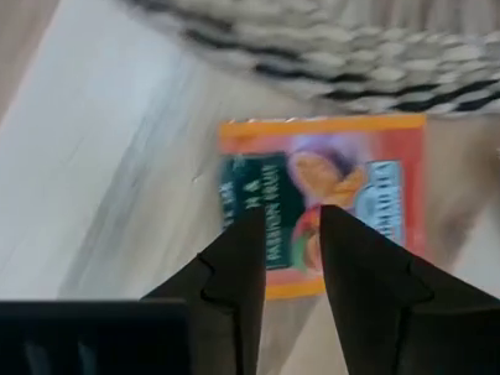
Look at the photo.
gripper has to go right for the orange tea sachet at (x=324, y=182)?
Yes
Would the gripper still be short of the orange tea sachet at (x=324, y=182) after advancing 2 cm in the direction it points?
Yes
